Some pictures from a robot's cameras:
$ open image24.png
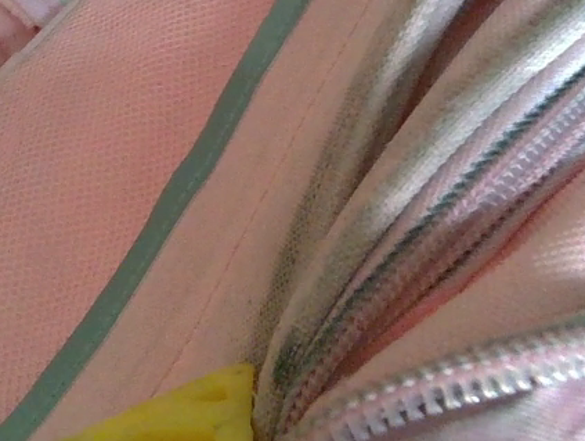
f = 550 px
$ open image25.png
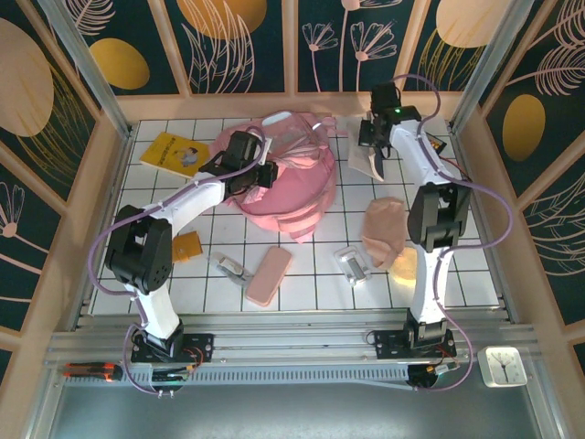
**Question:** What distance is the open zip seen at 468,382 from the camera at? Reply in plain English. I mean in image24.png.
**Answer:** Somewhere near 65 mm.

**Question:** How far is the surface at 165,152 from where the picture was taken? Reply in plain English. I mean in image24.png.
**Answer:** It's about 146 mm away.

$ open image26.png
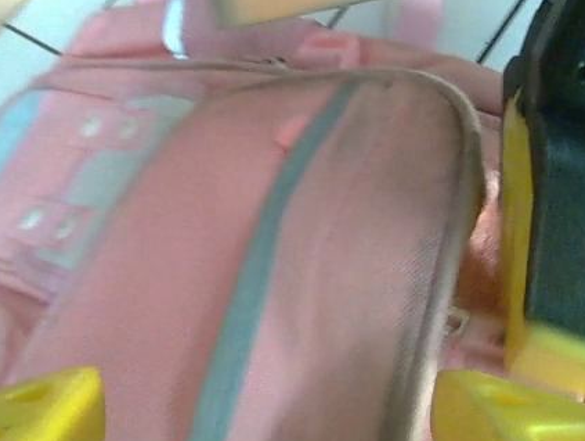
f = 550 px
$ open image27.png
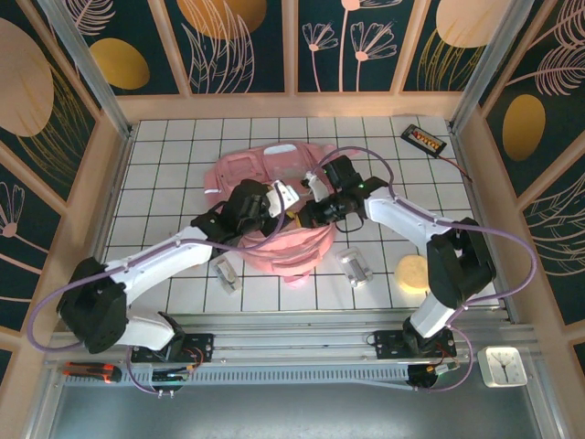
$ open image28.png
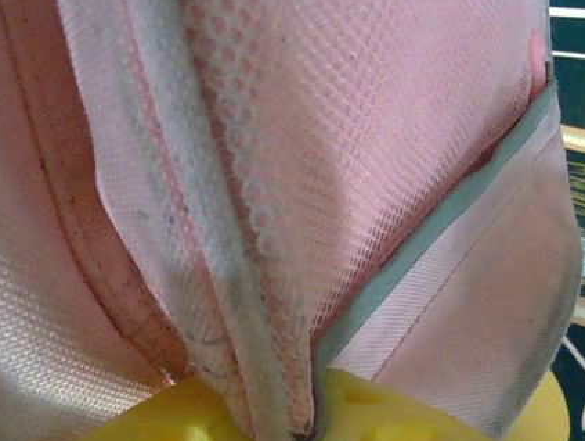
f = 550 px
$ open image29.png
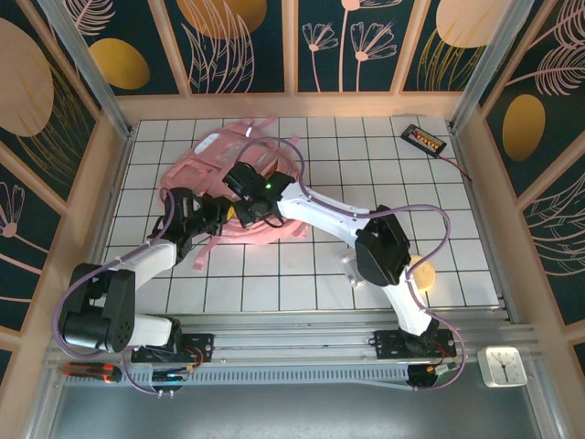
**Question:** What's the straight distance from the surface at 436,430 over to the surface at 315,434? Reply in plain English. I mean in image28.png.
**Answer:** About 15 mm apart.

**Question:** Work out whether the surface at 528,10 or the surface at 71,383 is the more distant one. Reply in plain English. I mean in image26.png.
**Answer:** That would be the surface at 528,10.

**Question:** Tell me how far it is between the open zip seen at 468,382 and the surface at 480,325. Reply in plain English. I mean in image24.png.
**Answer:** It's about 11 mm.

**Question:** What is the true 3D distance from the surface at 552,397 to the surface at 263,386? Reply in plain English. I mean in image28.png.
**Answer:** About 855 mm apart.

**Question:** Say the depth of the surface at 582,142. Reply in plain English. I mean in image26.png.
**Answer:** Somewhere near 86 mm.

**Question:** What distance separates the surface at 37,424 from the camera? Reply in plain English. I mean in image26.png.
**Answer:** 70 mm, roughly.

